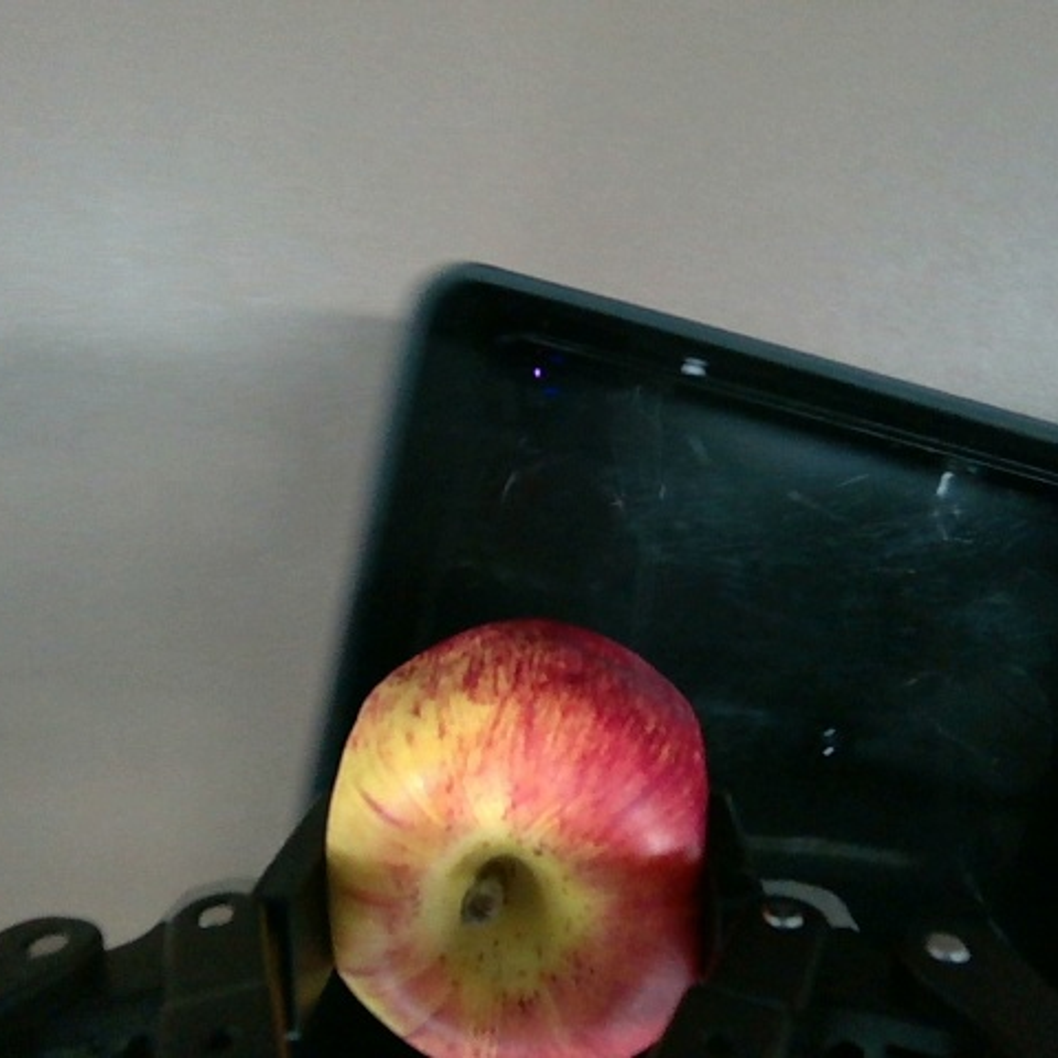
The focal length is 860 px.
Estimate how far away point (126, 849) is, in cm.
31.5
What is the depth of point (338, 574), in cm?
29.3
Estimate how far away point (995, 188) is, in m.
0.267
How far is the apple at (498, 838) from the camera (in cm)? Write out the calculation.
Physical span ≈ 6.1 cm
Edge pixels: (327, 838), (706, 838)
Span in the image = 706 - 327 = 379 px
Distance from the camera = focal length · physical span / span in the image = 860 · 6.1 / 379 = 13.8 cm
